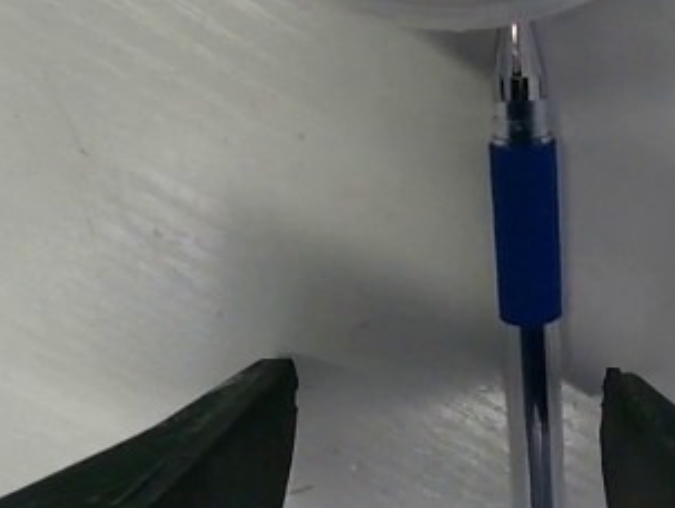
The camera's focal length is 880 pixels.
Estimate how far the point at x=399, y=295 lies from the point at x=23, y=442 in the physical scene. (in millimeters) roughly 71 millimeters
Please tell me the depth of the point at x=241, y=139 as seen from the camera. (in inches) roughly 5 inches
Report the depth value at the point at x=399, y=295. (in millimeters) roughly 145 millimeters
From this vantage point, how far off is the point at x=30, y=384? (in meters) roughly 0.16 meters
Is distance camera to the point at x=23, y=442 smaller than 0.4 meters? yes
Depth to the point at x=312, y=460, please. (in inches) roughly 6 inches
